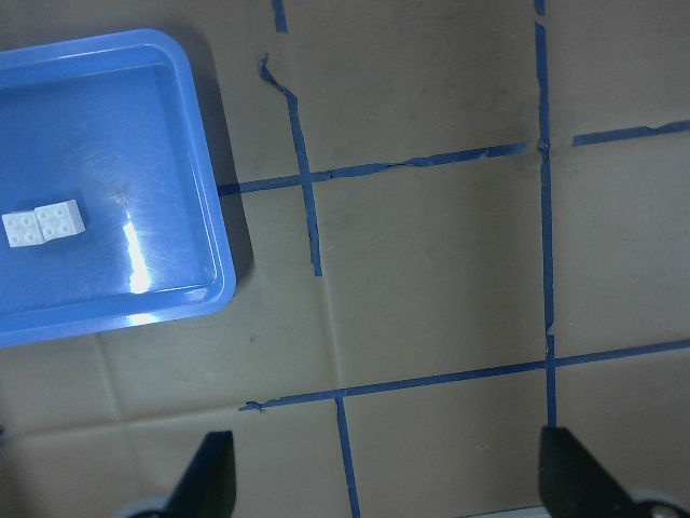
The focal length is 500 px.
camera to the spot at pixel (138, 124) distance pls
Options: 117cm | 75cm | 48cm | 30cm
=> 48cm
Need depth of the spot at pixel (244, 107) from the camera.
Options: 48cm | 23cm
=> 48cm
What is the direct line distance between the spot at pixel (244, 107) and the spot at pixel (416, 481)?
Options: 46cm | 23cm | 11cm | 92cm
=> 46cm
